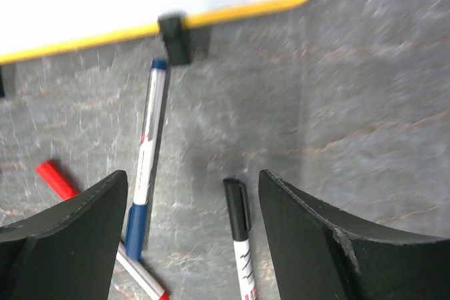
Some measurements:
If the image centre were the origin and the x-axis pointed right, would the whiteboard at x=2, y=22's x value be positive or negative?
Negative.

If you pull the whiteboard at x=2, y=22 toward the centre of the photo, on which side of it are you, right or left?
Right.

